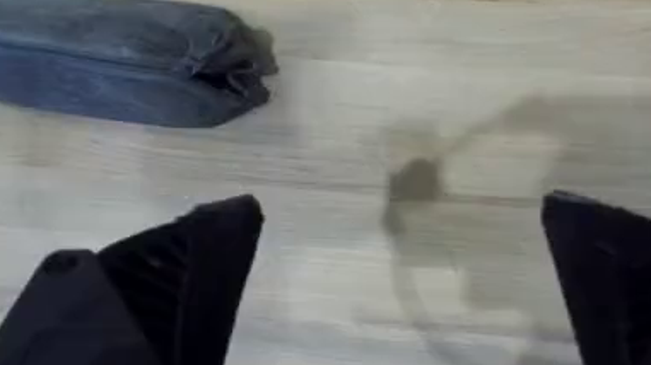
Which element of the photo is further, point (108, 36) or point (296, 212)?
point (296, 212)

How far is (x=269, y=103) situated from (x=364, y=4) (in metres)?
0.095

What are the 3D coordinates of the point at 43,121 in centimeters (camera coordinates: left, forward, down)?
(20.5, 48.3, -4.5)

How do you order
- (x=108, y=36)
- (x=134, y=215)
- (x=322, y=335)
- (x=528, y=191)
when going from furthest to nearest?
(x=134, y=215), (x=322, y=335), (x=528, y=191), (x=108, y=36)

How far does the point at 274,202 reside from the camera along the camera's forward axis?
44.4cm

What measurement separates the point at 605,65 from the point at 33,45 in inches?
13.77

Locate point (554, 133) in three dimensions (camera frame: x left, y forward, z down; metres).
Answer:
(-0.151, 0.398, -0.032)

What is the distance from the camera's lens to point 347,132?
430 mm

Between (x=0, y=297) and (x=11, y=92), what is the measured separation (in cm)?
15.8

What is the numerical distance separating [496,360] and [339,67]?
0.743 feet

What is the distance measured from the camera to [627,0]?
38.4cm

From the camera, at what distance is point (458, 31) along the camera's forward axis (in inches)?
16.12

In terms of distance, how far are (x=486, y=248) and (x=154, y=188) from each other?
238 millimetres

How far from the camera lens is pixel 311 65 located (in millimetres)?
434

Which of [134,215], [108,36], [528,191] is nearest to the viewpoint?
[108,36]

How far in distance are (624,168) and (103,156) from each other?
364mm

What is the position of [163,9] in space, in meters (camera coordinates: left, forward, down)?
(0.102, 0.407, -0.110)

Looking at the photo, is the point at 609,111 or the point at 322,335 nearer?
the point at 609,111

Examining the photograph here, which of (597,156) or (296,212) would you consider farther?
(296,212)

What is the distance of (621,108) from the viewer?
38.7 cm

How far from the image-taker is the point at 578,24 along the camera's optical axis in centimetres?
39.1

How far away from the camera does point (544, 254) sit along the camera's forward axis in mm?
403

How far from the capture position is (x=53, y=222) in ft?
1.588
